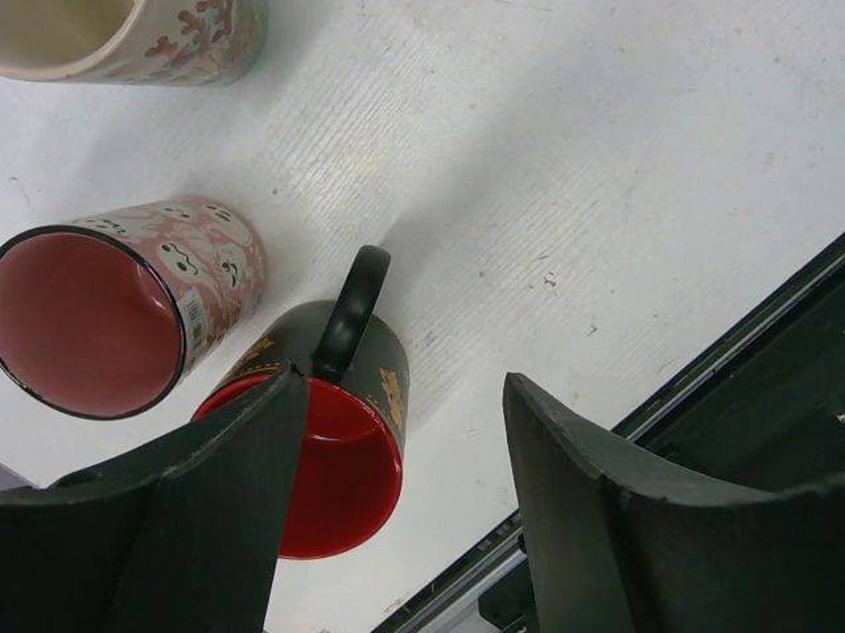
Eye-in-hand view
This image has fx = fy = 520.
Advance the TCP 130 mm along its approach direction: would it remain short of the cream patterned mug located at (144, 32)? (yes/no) no
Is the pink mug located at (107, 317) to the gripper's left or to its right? left
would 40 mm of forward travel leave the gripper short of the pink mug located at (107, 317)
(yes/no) yes
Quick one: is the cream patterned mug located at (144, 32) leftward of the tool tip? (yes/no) yes
